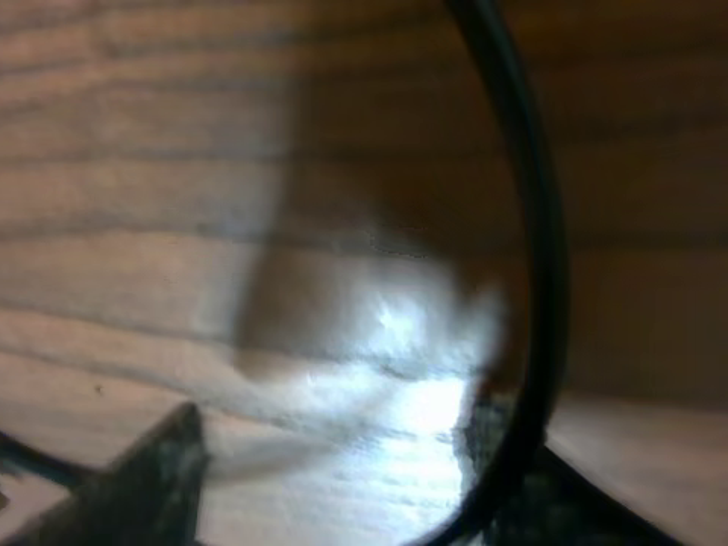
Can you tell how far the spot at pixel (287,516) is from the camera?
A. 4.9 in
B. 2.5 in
A.
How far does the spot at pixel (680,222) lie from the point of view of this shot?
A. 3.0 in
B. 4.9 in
A.
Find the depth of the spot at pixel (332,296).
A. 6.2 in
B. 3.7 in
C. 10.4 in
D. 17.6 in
B.
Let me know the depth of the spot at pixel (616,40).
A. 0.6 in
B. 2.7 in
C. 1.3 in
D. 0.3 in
B.
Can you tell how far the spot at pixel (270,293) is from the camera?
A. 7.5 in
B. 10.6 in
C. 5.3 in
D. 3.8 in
D.
